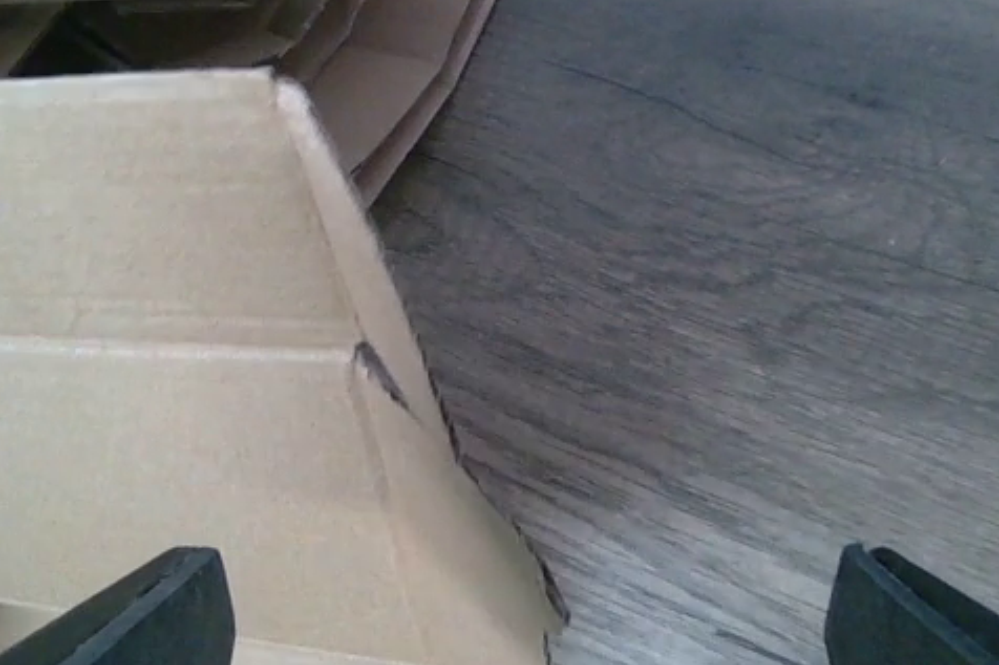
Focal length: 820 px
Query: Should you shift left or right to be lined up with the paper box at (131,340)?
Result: That's left.
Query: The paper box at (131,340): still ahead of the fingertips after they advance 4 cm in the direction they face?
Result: yes
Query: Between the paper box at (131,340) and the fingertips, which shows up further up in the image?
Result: In the image, the paper box at (131,340) appears further up.
